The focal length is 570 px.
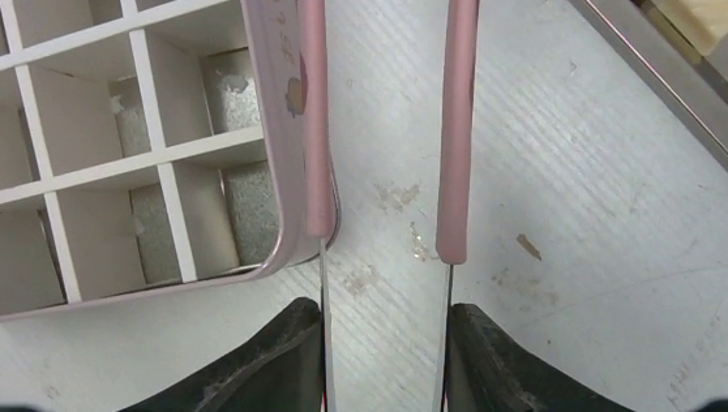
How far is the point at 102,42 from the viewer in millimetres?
203

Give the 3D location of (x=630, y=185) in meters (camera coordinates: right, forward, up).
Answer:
(0.100, 0.206, 0.008)

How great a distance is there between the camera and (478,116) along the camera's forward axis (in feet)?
0.72

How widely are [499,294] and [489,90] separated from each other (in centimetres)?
7.9

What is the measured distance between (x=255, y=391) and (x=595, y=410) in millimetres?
49

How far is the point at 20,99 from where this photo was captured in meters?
0.25

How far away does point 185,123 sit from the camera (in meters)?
0.21

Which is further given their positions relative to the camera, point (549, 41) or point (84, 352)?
point (84, 352)

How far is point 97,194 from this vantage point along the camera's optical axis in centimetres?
22.8

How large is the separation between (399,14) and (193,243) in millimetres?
118

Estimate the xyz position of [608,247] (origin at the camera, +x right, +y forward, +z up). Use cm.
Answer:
(9.3, 20.8, -1.5)

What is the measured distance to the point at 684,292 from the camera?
0.20 metres

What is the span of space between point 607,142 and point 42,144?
20.4 cm

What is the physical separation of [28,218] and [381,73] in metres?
0.17

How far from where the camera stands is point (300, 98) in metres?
0.20

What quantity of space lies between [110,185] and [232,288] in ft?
0.21

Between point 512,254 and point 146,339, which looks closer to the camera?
point 512,254

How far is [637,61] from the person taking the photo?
0.655ft

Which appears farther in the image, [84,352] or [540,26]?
[84,352]

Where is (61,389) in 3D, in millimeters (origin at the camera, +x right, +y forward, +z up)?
(-144, 271, -87)

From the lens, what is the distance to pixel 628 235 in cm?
20.7
